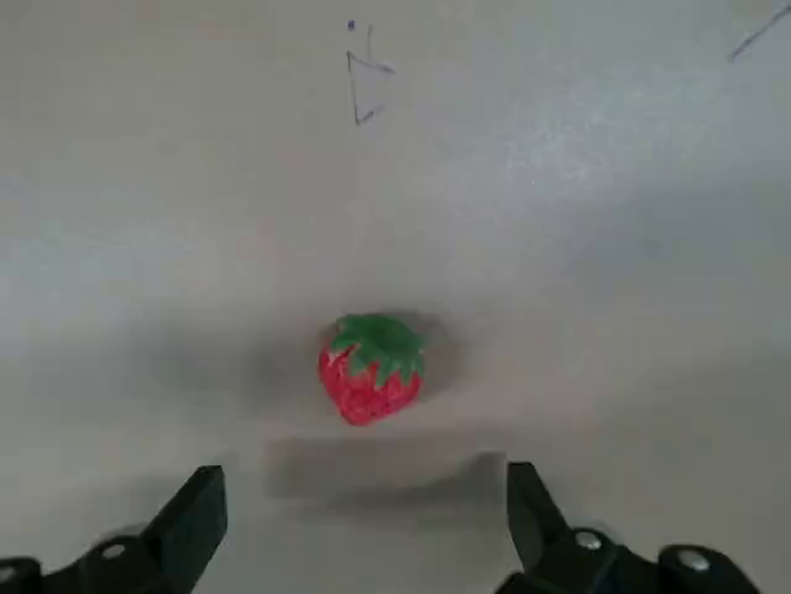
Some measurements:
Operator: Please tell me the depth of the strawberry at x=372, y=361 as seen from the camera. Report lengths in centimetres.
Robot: 13.4 cm
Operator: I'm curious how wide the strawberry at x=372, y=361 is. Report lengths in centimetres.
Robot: 3.0 cm
